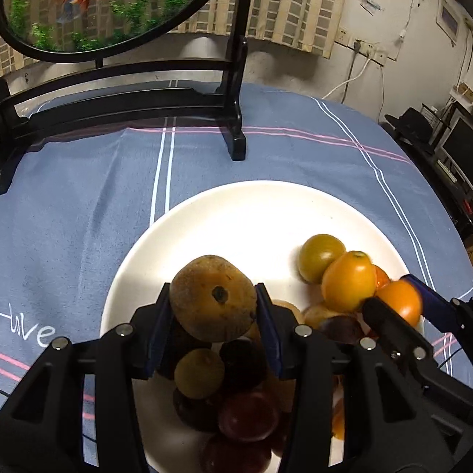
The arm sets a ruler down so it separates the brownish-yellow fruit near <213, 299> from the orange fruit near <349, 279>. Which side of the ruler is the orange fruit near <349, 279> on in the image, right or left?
right
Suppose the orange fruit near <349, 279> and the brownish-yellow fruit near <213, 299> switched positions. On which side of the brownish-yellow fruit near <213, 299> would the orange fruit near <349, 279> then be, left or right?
left
